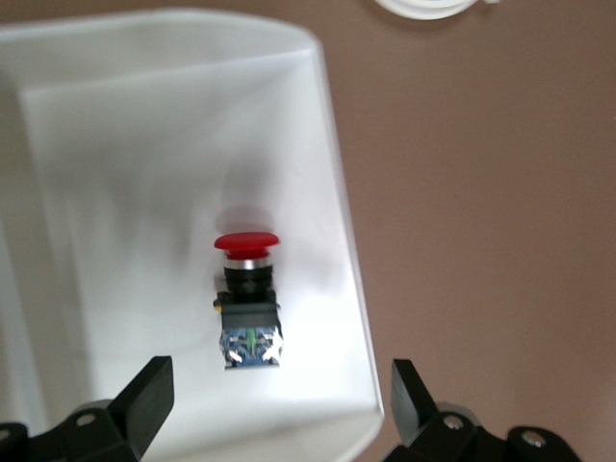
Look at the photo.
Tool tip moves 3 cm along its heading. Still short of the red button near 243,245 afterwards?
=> yes
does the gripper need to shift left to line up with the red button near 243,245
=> yes
